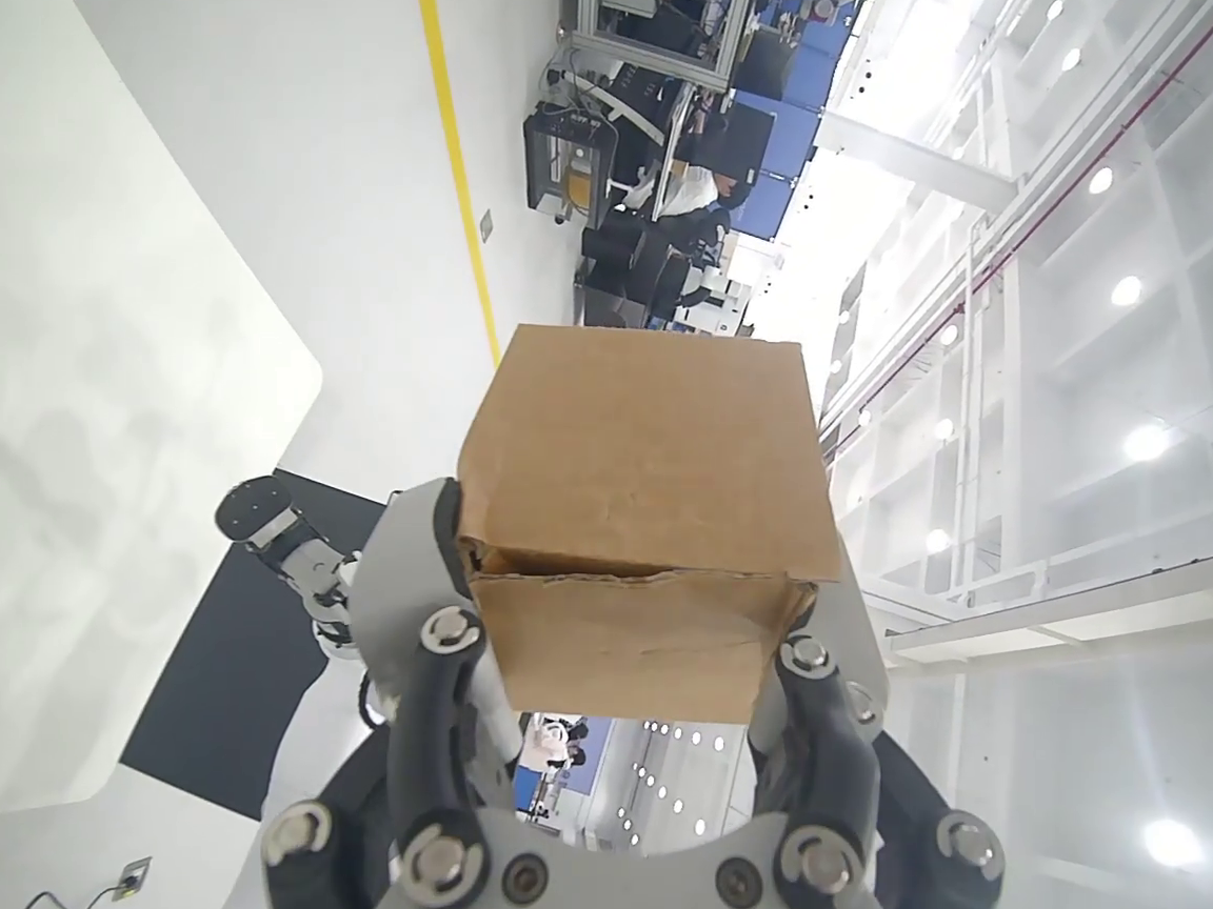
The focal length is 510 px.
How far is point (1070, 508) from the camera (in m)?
5.520
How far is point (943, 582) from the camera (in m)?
7.147
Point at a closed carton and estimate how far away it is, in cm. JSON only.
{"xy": [648, 475], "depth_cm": 10.5}
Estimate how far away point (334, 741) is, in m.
0.471
